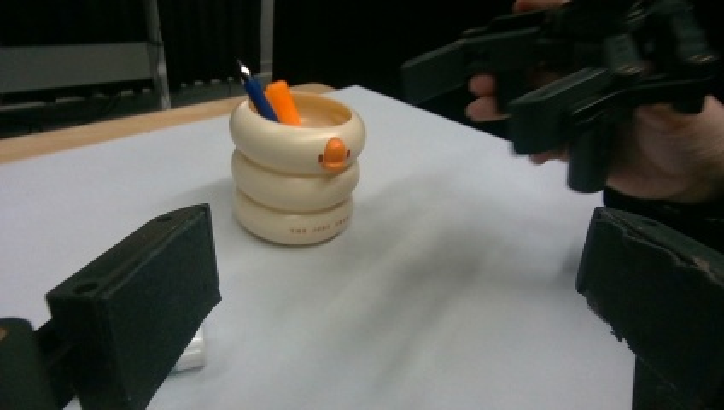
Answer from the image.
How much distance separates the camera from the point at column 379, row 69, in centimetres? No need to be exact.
~132 cm

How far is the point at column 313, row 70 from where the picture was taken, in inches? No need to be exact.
~59 in

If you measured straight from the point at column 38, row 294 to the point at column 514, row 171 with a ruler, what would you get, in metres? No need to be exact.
~0.49 m

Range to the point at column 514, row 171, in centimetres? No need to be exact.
~49 cm

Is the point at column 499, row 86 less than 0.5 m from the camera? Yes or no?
yes

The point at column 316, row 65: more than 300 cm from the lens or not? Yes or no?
no

